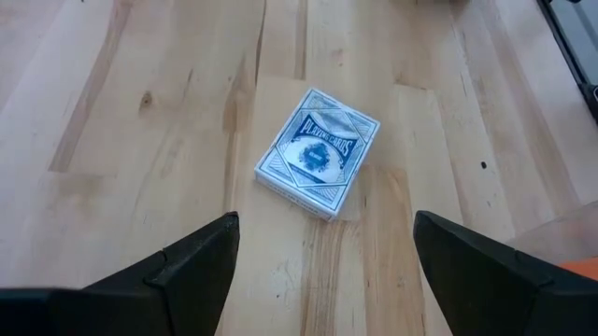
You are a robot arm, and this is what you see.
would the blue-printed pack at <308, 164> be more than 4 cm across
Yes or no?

Yes.

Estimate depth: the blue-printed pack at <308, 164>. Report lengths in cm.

Approximately 21.9 cm.

